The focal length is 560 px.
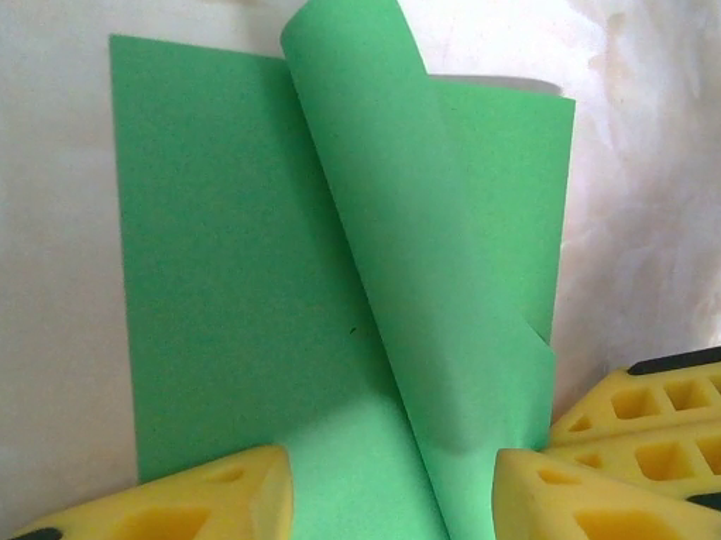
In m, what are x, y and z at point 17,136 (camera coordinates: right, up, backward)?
(-0.040, 0.016, -0.066)

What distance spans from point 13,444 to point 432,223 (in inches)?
2.83

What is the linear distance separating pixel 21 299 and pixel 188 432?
0.03 meters

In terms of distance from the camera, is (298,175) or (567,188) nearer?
(298,175)

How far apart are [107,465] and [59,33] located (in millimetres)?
56

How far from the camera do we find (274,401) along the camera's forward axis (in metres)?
0.09

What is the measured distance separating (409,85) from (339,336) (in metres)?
0.04

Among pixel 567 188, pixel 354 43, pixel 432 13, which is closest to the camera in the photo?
pixel 354 43

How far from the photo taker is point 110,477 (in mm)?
78

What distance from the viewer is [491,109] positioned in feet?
0.37

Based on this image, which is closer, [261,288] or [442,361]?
[261,288]

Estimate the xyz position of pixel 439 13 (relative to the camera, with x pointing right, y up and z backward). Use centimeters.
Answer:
(1.4, 4.7, -10.1)

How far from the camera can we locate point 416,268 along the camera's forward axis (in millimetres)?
103

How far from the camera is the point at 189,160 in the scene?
0.08 metres

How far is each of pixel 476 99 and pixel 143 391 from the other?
0.260 feet

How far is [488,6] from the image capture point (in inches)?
4.25

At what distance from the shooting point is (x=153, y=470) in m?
0.08

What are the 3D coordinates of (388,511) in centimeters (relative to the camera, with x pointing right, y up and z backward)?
(0.6, -4.9, -11.1)

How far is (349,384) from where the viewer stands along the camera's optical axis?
0.331 feet

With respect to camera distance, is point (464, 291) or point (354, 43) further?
point (464, 291)

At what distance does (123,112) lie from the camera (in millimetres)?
72

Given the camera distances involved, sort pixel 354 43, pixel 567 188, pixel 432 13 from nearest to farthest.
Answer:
1. pixel 354 43
2. pixel 432 13
3. pixel 567 188

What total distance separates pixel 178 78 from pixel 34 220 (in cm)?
2.6
